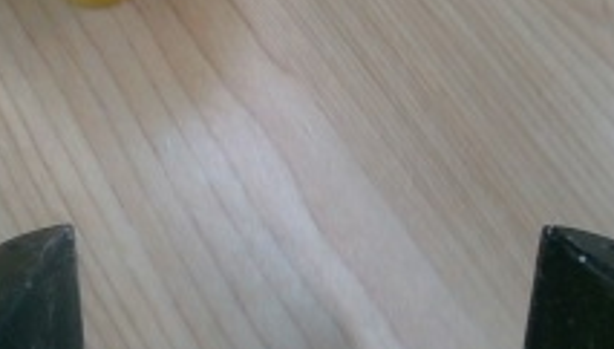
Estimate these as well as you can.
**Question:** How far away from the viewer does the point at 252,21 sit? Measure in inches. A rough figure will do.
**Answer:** ~7 in.

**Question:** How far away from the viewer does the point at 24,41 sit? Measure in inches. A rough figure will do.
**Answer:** ~7 in.

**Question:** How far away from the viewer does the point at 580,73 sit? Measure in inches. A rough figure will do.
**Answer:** ~8 in.

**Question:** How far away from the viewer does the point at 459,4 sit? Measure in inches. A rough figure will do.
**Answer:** ~8 in.

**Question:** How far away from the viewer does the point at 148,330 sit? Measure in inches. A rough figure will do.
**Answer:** ~6 in.

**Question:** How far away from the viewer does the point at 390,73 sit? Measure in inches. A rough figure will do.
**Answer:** ~7 in.

